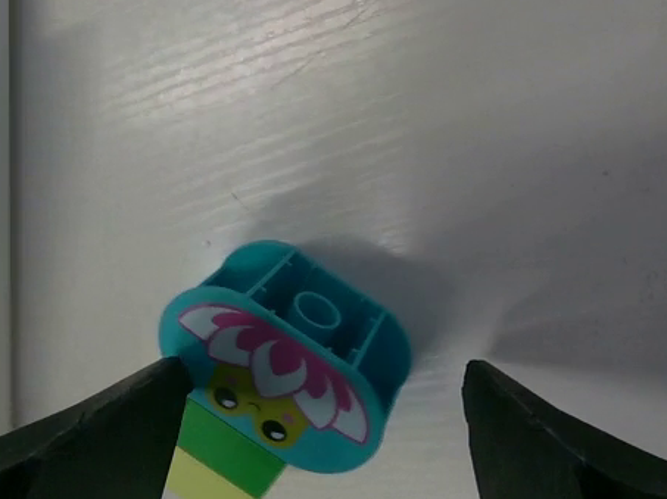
How far off are the gripper fingertips from the teal flower-face brick at (286, 380)? Tell me briefly.
Something like 1.2 cm.
